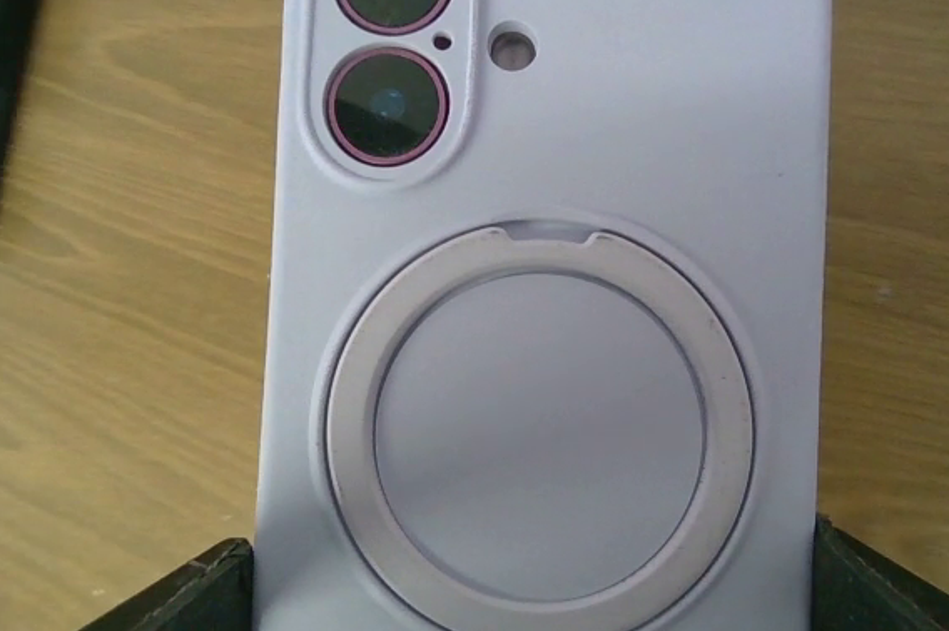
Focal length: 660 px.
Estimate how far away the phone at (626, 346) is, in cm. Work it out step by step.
Real size ≈ 7.2 cm
Endpoints: (269, 335), (820, 352)
Apparent size = sqrt((820 - 269)^2 + (352 - 335)^2) = 551 px
Depth = focal length * real size / apparent size = 660 * 7.2 / 551 = 8.6 cm
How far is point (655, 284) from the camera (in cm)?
8.4
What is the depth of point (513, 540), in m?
0.08
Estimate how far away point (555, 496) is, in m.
0.08
